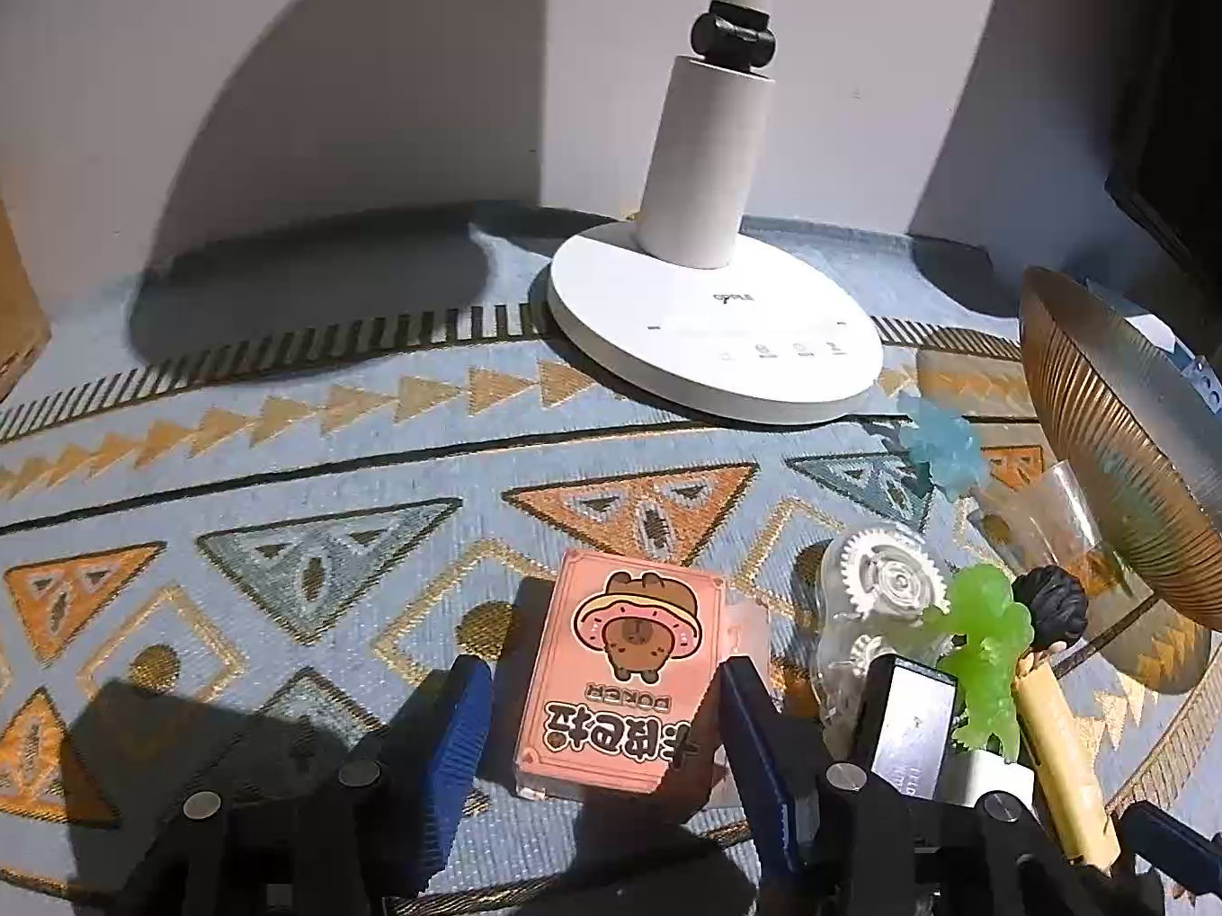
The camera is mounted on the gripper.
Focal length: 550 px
Q1. Measure the width of the pink poker card box at (x=628, y=658) from the image.
A1. 3.6 cm

Q2. Please report the distance between the lens and the patterned cloth at (x=198, y=569).
A2. 13.2 cm

